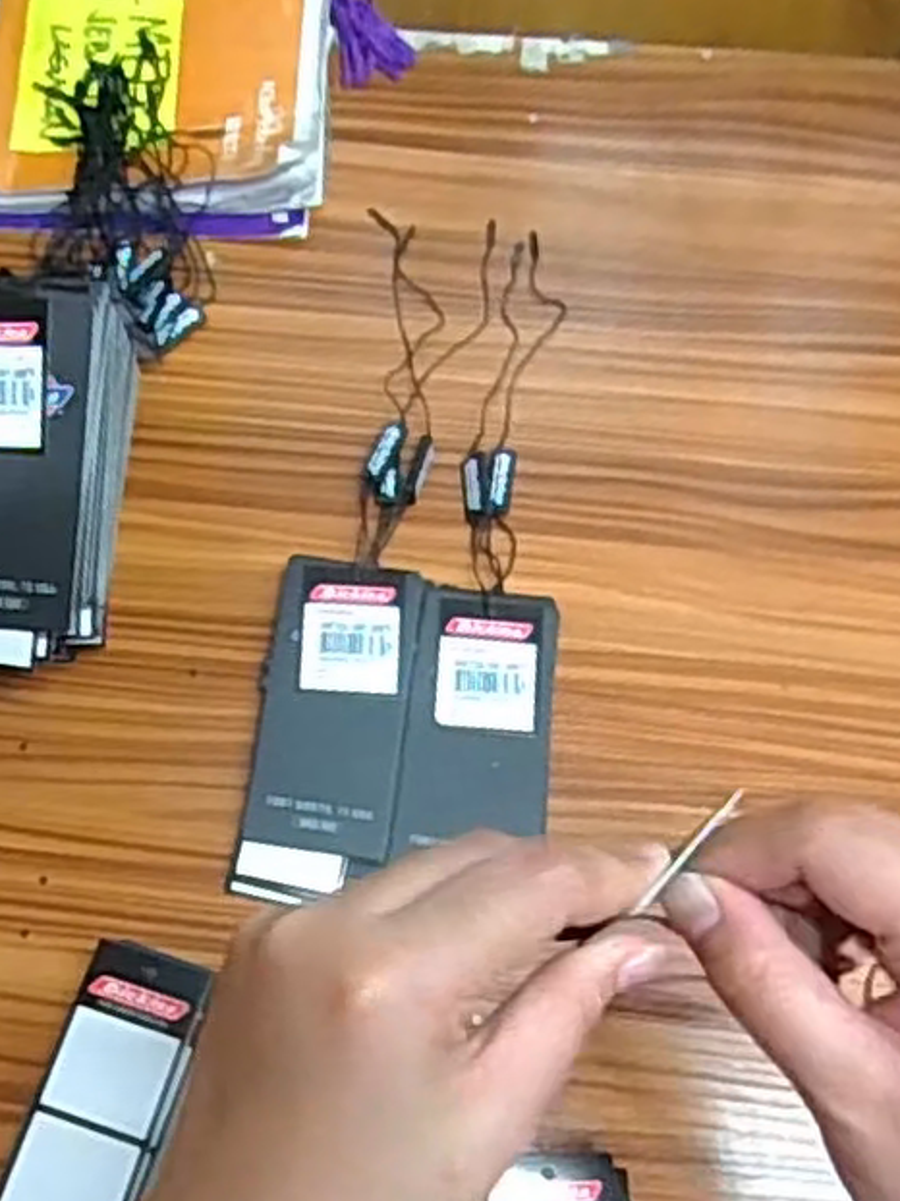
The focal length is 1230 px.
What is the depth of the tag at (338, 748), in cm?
42.7
